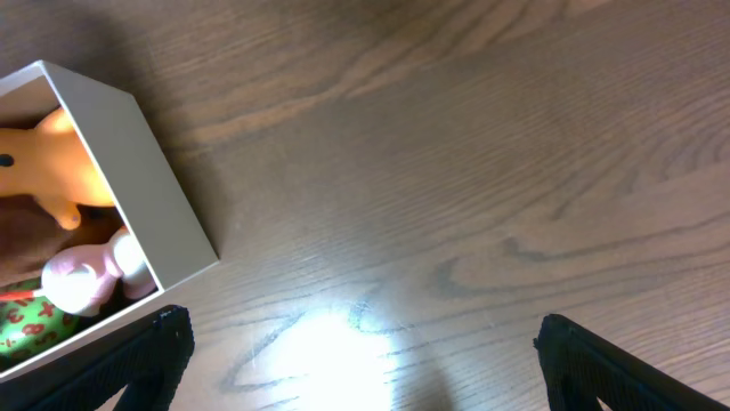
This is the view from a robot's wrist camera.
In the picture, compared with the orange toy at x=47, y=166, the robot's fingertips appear lower.
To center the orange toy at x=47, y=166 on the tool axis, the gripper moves 253 millimeters to the left and 23 millimeters down.
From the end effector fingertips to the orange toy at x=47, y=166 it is 326 millimeters.
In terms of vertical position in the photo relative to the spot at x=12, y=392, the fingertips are further up.
